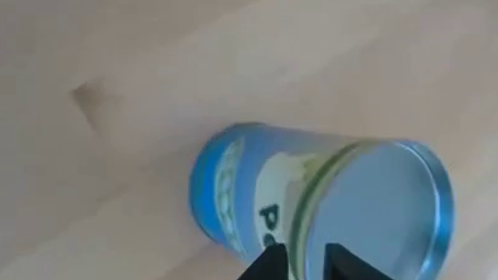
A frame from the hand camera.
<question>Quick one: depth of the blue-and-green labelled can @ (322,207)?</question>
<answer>around 5 inches</answer>
